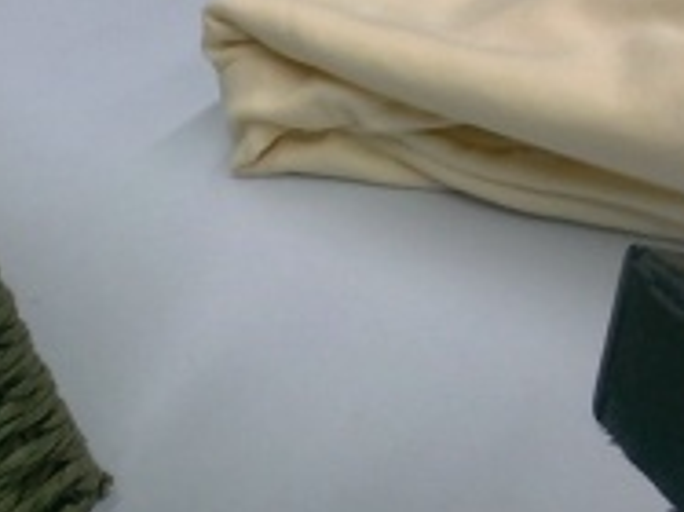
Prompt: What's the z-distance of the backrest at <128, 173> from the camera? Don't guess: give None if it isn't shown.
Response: None

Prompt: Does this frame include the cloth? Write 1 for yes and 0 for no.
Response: 1

